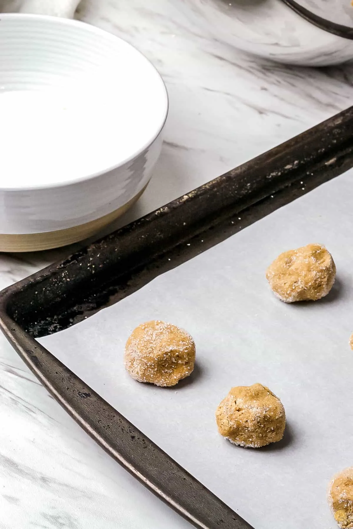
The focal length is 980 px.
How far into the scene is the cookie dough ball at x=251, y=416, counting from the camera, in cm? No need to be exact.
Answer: Approximately 53 centimetres.
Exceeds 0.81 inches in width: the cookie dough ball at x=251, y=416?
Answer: Yep.
